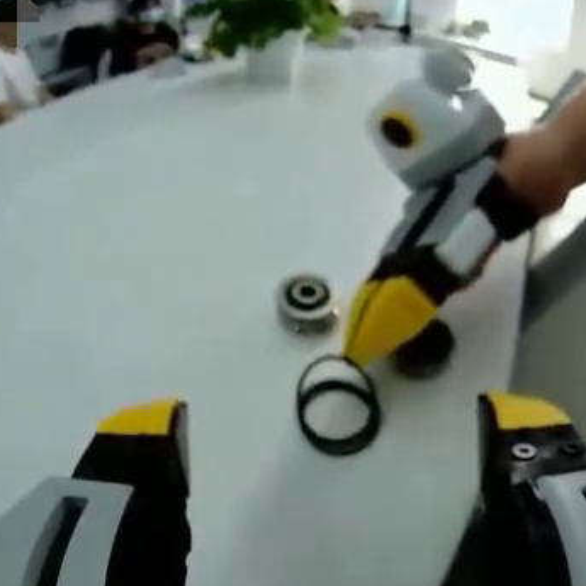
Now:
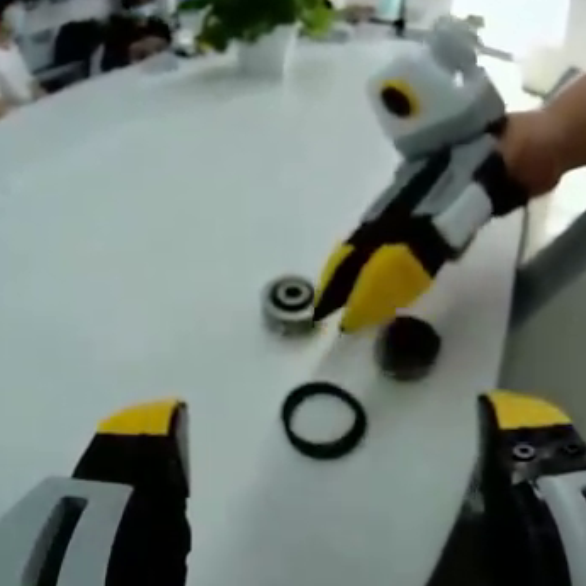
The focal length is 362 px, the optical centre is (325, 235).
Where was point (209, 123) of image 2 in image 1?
[219, 127]
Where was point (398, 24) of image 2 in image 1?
[403, 30]
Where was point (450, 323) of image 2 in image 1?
[464, 322]
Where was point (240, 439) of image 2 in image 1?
[254, 437]
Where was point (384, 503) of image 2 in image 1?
[399, 500]
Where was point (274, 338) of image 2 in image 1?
[288, 337]
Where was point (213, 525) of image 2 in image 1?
[226, 524]
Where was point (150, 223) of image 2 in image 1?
[161, 224]
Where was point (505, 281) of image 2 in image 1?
[515, 281]
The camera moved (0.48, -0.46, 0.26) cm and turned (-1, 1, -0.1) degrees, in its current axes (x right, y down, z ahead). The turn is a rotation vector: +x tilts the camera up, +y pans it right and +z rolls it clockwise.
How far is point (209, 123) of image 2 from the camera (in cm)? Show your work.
Same point in image 1: (219, 127)
Lens distortion: too large to triangulate
Depth ≈ 53.8 cm
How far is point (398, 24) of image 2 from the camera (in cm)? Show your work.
Same point in image 1: (403, 30)
Lens distortion: too large to triangulate
Depth ≈ 182.9 cm
